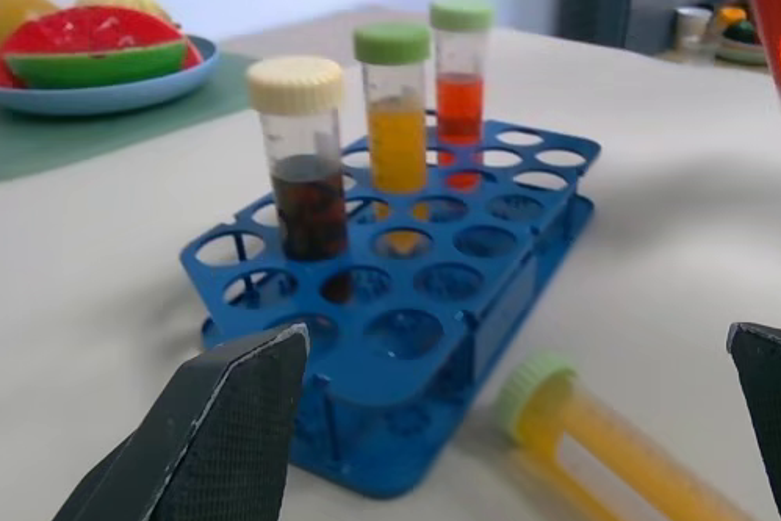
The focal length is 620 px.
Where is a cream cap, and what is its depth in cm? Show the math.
Position in the image: (295, 85)
Opposite edges: (248, 86), (343, 86)
Size in pixels = 343 - 248 = 95 px
True size ≈ 3.3 cm
Depth = focal length · true size / size in pixels = 620 · 3.3 / 95 = 21.5 cm
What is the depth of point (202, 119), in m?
0.512
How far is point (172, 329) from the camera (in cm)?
28.1
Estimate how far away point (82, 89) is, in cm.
47.2
